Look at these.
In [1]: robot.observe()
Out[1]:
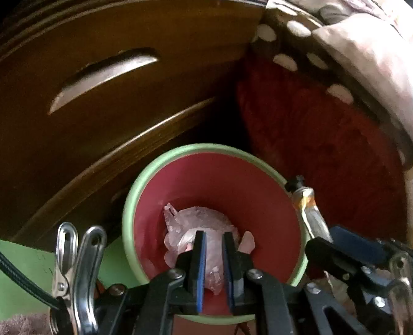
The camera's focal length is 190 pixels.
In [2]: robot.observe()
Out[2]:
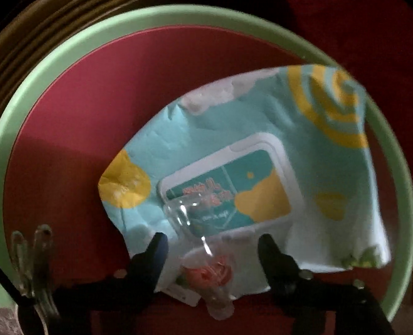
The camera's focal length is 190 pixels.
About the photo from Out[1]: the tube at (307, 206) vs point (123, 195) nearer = tube at (307, 206)
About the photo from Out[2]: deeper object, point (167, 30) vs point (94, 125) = point (94, 125)
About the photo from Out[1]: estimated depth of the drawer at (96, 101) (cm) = 13
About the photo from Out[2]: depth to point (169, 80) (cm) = 12
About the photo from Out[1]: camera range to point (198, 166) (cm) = 29
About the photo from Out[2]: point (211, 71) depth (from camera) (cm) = 11
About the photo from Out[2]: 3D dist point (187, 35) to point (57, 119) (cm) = 8
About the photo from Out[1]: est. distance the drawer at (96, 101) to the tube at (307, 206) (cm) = 18
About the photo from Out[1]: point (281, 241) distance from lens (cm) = 28
